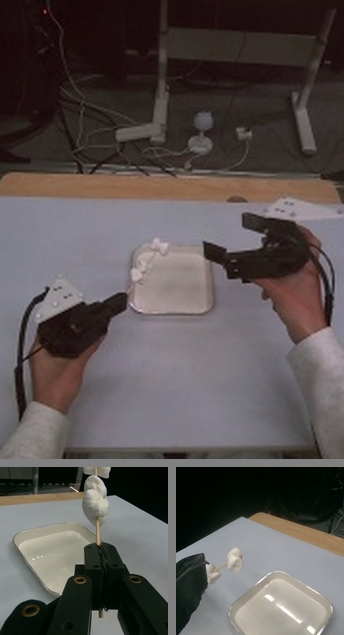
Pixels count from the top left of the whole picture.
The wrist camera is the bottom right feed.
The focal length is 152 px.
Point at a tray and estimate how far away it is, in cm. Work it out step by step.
Location: (231, 612)
Endpoints: (233, 603), (329, 603)
Size in pixels = 329 - 233 = 96 px
Real size ≈ 17.9 cm
Distance = focal length × real size / size in pixels = 152 × 17.9 / 96 = 28.3 cm
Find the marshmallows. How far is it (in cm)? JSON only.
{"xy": [235, 560], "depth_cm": 17.3}
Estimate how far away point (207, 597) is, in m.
0.341
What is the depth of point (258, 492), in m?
1.255
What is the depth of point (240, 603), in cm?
30.5
